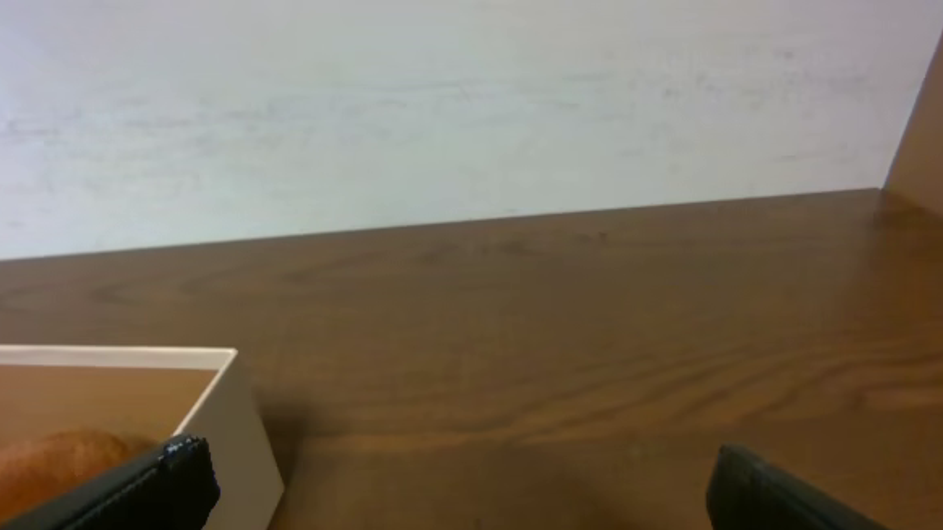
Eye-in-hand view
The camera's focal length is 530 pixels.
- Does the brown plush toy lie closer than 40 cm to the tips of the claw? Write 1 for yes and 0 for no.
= 1
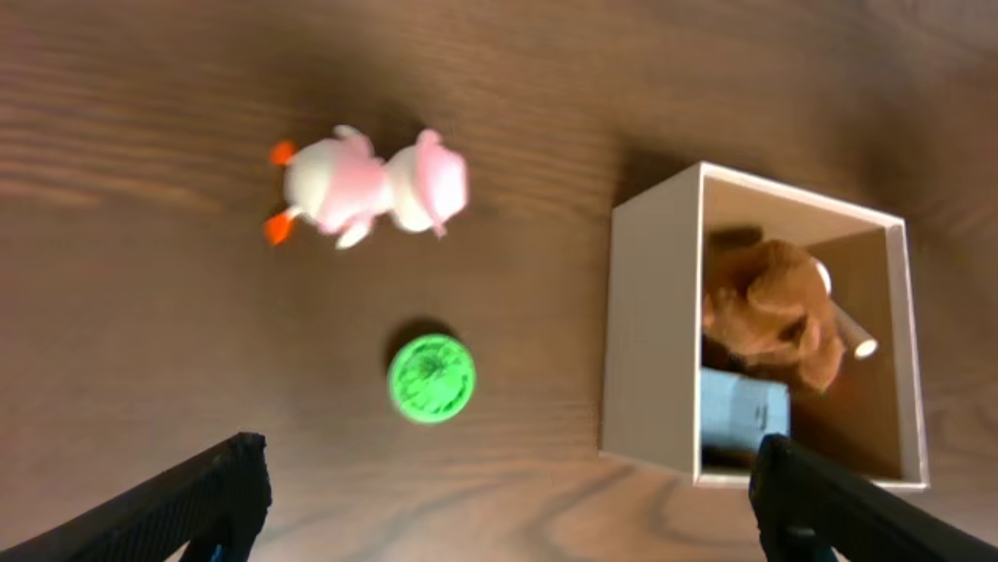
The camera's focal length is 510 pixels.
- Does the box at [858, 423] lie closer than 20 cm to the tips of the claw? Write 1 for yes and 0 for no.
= 0
